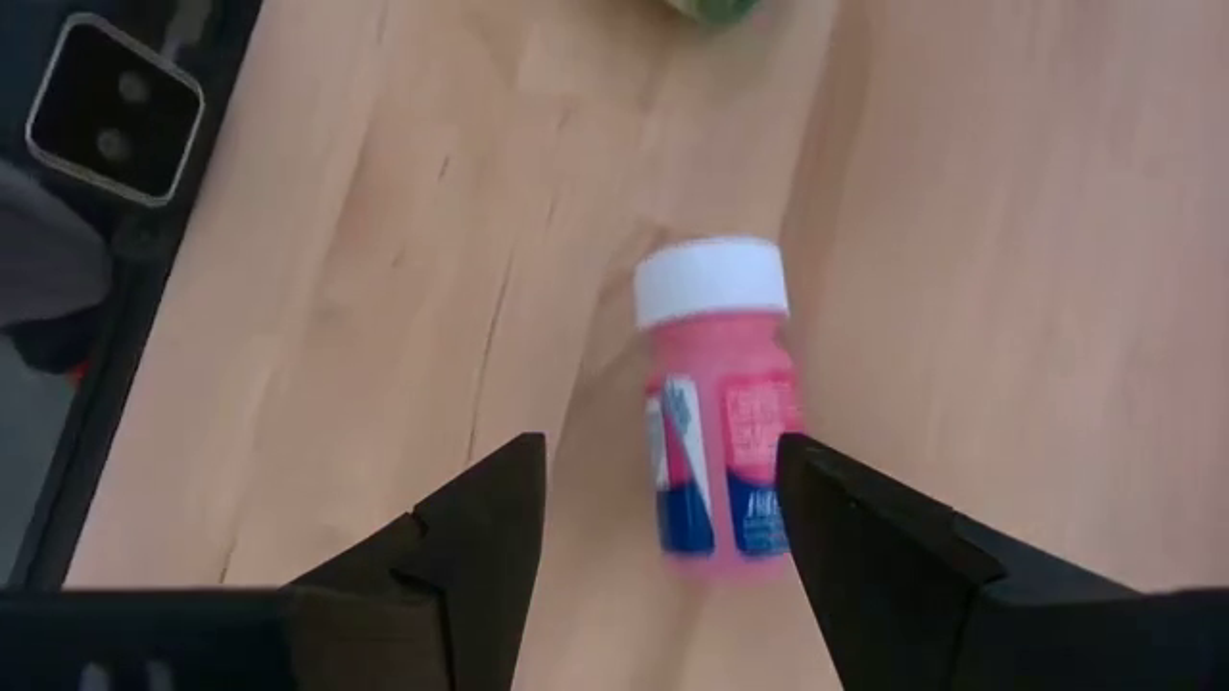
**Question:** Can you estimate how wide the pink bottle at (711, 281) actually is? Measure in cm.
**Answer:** 3.4 cm

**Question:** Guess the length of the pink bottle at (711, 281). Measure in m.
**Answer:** 0.074 m

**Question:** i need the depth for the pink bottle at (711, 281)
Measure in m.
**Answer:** 0.141 m

